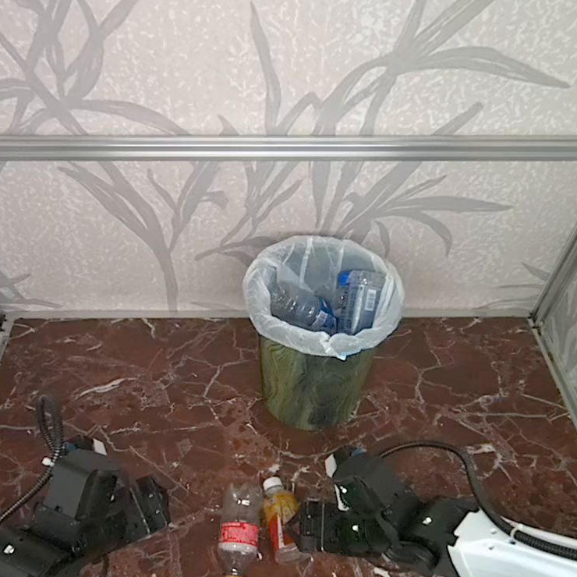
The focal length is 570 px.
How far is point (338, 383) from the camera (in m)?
0.937
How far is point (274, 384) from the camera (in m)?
0.982
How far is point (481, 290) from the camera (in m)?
1.252
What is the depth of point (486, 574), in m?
0.575
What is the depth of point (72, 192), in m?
1.059
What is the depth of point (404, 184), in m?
1.057
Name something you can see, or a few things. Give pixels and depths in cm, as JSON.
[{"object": "clear crumpled bottle white cap", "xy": [291, 300], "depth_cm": 97.8}, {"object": "clear ribbed bottle blue cap", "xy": [362, 289], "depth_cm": 91.3}, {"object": "orange drink bottle", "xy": [279, 504], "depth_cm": 89.8}, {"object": "white plastic bin liner", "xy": [321, 256], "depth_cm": 98.8}]
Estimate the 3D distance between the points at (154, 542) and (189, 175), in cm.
63.7
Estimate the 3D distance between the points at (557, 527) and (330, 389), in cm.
43.3
